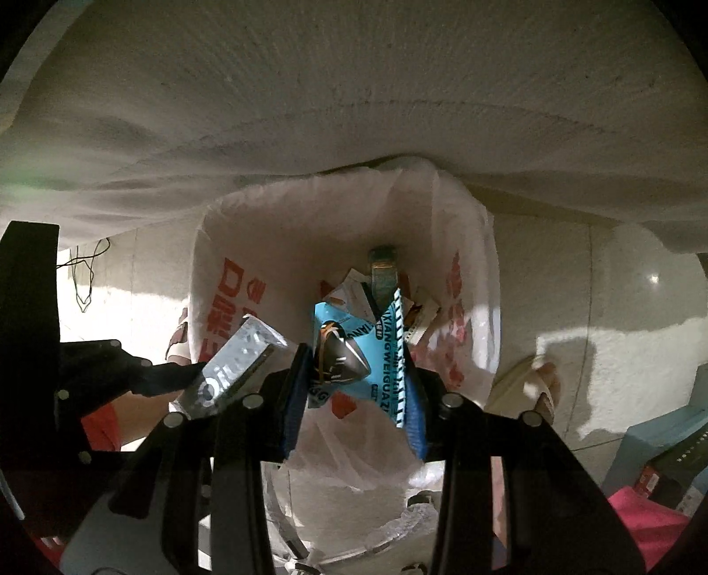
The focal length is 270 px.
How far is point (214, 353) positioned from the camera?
0.688ft

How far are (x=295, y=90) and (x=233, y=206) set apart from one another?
15.6cm

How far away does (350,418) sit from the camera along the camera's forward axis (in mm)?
209

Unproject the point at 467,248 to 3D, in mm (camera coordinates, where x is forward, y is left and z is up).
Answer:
(174, -78, 24)

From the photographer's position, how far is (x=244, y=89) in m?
0.056

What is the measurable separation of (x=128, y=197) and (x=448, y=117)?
21.0 cm

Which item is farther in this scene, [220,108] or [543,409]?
[543,409]

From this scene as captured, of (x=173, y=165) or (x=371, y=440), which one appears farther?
(x=371, y=440)

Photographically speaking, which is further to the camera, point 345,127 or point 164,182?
point 164,182

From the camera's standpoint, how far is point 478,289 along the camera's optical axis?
0.162 meters

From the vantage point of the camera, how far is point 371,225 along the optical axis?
24.1 centimetres

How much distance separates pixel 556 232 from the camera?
12.65 inches

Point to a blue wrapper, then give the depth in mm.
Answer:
[354,350], 96 mm

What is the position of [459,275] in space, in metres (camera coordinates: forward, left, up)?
(0.197, -0.081, 0.006)

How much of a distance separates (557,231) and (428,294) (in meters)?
0.239

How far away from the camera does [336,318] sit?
4.70 inches

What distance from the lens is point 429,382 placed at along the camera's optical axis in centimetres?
8.4

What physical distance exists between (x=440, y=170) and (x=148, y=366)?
208 mm
